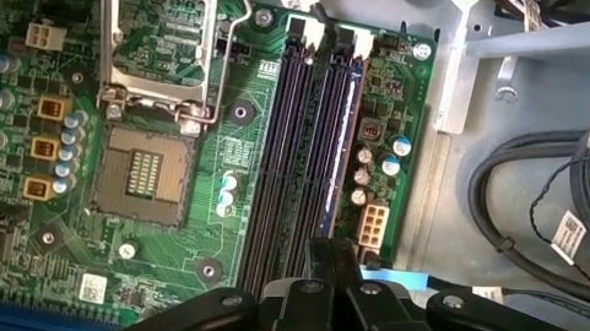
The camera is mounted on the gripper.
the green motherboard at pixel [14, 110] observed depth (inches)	9
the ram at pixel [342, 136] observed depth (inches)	8
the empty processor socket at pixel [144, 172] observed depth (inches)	9
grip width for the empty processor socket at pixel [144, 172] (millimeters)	42
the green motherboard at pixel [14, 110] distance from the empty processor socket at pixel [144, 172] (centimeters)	6
